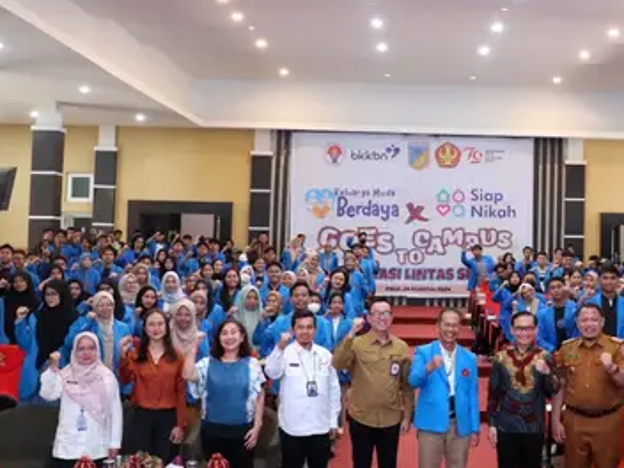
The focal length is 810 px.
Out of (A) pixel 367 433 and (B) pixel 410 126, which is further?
(B) pixel 410 126

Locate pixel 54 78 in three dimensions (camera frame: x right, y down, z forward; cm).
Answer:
(-410, -251, 1446)

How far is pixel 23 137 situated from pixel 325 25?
34.6 ft

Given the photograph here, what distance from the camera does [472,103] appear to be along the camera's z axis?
1658 centimetres

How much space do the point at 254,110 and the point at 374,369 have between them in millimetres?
12785

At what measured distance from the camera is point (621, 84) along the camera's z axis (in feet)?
50.8

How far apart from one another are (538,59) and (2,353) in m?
9.97

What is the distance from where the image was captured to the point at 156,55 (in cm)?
1538

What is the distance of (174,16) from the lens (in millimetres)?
12650

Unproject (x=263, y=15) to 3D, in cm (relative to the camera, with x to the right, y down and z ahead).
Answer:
(-65, -313, 1216)

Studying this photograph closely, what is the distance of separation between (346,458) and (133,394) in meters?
2.08

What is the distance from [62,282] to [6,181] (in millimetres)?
6428

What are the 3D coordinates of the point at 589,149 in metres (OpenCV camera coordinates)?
(6.38, -1.97, 18.07)

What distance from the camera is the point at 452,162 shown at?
1696 cm

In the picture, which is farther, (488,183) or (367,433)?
(488,183)

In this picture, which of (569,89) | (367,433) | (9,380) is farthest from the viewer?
(569,89)

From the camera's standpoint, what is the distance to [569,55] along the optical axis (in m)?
13.4

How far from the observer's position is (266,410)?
5.70 m

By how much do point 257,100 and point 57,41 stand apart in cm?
594

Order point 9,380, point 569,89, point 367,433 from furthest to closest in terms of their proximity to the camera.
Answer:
point 569,89 > point 9,380 > point 367,433

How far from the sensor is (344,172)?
683 inches

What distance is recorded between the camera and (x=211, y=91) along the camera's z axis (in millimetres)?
17471
